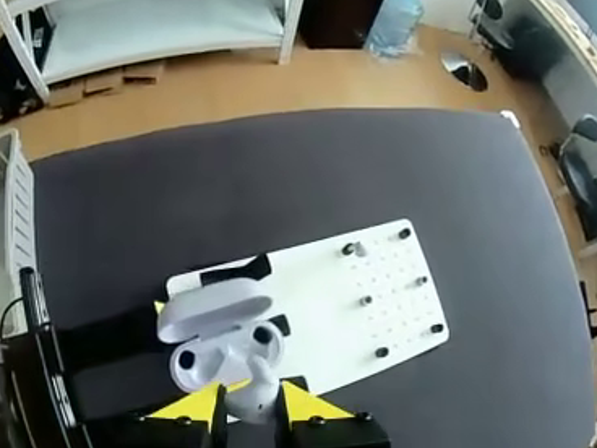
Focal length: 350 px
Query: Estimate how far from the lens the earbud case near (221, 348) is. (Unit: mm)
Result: Around 133 millimeters.
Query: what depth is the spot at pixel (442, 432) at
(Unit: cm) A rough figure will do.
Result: Around 33 centimeters.
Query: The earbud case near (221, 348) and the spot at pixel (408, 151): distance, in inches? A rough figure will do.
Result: Around 17 inches.
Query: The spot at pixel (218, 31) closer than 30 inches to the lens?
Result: No.
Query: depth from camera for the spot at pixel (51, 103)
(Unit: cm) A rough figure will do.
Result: Around 117 centimeters.
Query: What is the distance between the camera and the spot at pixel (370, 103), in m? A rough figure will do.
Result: Around 1.54 meters.
